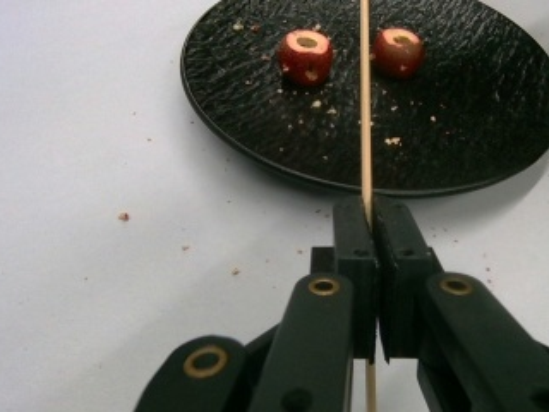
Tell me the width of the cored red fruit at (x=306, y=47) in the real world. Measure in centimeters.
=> Something like 2.8 cm.
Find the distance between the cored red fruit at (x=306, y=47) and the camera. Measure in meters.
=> It's 0.205 m away.
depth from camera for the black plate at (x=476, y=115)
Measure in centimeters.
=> Roughly 19.7 cm from the viewpoint.
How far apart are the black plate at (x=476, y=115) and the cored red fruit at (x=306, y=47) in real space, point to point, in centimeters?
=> Approximately 9.9 cm.
